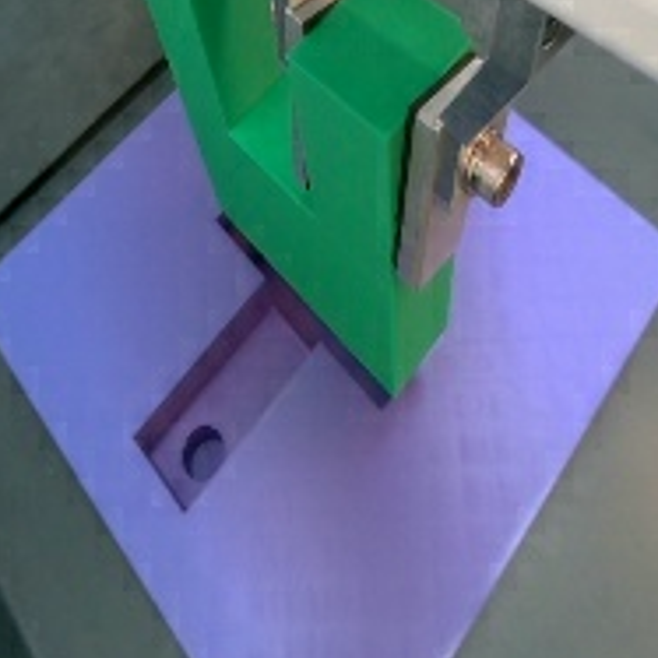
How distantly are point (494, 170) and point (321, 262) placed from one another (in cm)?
7.3

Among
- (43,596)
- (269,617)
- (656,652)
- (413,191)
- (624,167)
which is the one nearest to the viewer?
(413,191)

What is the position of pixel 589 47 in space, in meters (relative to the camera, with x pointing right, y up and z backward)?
(0.169, 0.137, -0.350)

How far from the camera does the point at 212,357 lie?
243 millimetres

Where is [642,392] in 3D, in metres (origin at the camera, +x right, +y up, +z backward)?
(0.157, -0.024, -0.273)

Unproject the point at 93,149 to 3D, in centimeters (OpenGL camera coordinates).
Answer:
(-14.9, 8.5, -34.7)

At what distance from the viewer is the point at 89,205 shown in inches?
10.43

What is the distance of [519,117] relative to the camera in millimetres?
266

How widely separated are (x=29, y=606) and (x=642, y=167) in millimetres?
369

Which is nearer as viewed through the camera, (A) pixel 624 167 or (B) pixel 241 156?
(B) pixel 241 156

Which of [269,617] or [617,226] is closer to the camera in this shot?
[269,617]

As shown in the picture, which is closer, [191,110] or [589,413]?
[191,110]

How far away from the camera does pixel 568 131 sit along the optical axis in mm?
328

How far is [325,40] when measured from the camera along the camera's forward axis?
4.82 inches

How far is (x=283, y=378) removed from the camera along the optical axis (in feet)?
0.826

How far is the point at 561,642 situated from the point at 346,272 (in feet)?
0.551

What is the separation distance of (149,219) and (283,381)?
3.38 inches

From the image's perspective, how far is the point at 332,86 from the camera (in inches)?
4.63

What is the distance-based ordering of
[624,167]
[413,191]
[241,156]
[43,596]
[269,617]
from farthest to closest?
[624,167]
[43,596]
[269,617]
[241,156]
[413,191]

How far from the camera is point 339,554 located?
20.6 cm

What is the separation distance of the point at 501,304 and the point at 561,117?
0.149 m

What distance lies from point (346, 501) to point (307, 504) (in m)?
0.015

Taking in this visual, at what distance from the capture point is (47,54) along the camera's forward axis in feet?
1.073
